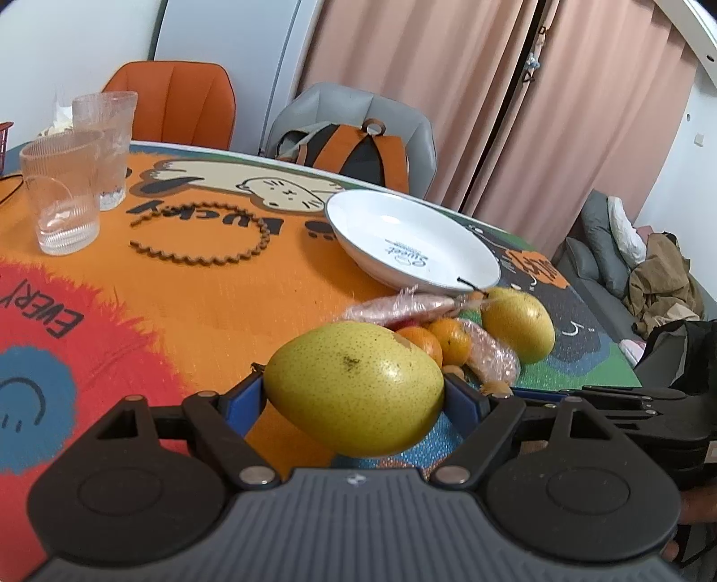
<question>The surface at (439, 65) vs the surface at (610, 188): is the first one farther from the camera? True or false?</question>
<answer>False.</answer>
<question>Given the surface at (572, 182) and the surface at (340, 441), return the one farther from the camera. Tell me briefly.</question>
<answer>That's the surface at (572, 182).</answer>
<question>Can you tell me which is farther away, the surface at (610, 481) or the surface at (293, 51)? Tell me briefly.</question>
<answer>The surface at (293, 51) is deeper.</answer>
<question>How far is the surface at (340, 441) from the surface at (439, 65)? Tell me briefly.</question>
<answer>It comes to 66.3 inches.</answer>
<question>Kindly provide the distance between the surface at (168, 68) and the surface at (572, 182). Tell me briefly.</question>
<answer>My estimate is 83.7 inches.</answer>
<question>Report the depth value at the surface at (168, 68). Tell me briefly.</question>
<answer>Around 30.0 inches.</answer>
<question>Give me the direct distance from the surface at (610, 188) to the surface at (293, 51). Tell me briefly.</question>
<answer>The distance is about 84.4 inches.</answer>
